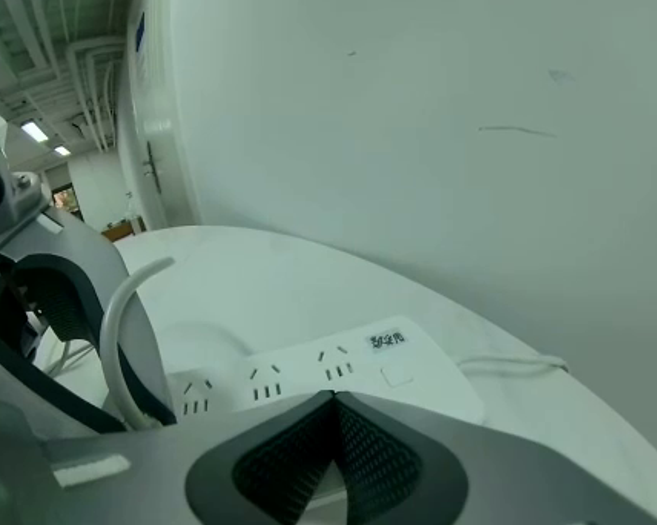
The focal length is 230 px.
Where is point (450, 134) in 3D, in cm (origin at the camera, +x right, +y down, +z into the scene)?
(10.8, -11.8, 18.2)

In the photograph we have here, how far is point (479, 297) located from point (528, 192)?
4.47 inches

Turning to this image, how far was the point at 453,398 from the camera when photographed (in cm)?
10.6

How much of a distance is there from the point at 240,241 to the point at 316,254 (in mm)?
167

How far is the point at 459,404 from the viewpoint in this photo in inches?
3.99

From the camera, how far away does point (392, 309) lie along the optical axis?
213 mm

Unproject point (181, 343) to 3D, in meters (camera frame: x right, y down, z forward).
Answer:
(-0.145, 0.076, 0.199)

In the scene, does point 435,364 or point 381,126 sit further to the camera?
point 381,126

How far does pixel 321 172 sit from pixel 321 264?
0.126 meters

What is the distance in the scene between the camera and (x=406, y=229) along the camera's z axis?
25.1 cm

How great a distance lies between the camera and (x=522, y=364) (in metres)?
0.134

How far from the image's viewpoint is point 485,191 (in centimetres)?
17.8

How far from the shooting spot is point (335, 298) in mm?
237

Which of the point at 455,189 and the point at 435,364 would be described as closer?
the point at 435,364

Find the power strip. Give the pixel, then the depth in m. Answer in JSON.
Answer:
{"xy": [313, 363], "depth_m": 0.135}

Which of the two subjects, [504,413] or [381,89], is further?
[381,89]

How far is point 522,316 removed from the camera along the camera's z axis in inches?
7.19

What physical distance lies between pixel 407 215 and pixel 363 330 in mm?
151
